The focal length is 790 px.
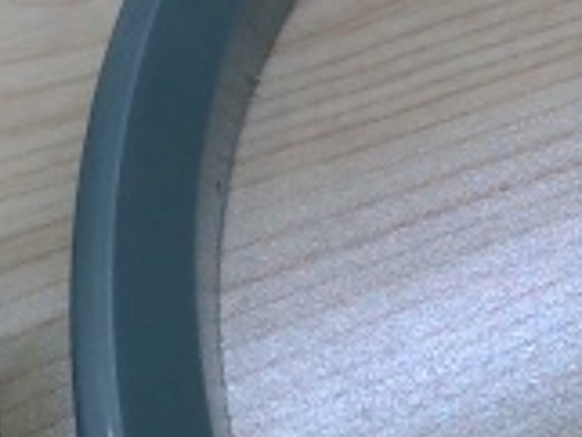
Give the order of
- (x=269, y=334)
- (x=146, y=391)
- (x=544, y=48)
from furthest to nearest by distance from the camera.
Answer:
1. (x=544, y=48)
2. (x=269, y=334)
3. (x=146, y=391)

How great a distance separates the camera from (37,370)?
9.8cm

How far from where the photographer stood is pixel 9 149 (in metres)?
0.114

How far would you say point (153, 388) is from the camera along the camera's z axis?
0.076 m

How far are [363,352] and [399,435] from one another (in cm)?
1.1

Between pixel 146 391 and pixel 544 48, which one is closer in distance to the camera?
pixel 146 391

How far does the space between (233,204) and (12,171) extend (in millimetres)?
32

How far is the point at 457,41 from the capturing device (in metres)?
0.122

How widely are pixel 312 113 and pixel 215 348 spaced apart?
1.52 inches

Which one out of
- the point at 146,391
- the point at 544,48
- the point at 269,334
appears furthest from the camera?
the point at 544,48

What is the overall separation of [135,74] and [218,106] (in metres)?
0.011

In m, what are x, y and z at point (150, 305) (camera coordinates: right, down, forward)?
(-0.014, 0.009, 0.080)

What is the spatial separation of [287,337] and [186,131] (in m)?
0.029

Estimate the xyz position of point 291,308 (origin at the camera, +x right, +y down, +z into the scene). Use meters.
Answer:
(0.000, 0.012, 0.101)

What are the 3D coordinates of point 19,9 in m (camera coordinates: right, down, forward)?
(-0.042, -0.032, 0.127)

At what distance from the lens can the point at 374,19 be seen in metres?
0.124

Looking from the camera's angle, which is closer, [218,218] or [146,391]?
[146,391]

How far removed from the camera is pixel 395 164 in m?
0.111

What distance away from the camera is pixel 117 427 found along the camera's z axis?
7.3 centimetres

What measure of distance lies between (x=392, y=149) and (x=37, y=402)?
0.058 metres

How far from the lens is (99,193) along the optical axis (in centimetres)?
8.4

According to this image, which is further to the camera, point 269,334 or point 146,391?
point 269,334

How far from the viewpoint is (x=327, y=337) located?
0.099m
